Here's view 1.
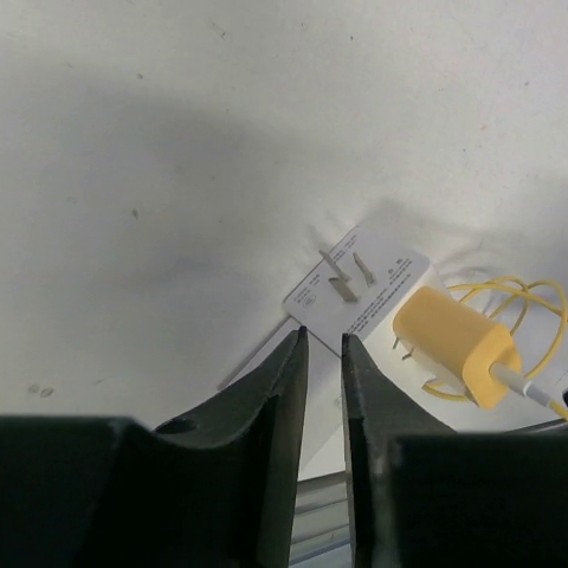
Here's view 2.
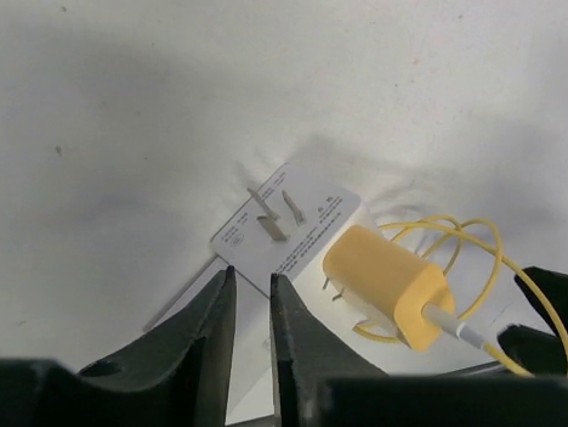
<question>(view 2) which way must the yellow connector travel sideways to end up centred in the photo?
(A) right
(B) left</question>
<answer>(B)</answer>
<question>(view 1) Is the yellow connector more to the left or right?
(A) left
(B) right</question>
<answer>(B)</answer>
